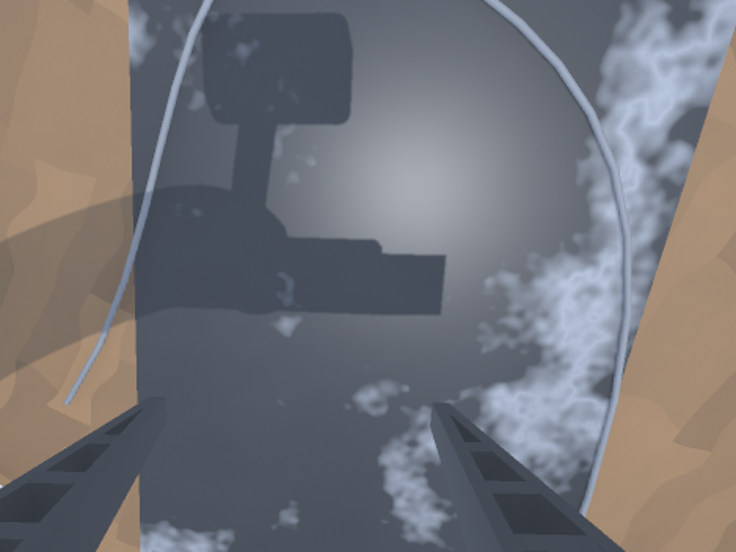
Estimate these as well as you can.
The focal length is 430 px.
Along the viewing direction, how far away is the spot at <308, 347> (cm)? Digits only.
20.3
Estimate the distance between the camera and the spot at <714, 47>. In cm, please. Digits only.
17.0
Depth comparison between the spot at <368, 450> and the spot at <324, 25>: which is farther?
spot at <368, 450>
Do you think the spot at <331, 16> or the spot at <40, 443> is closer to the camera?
spot at <331, 16>
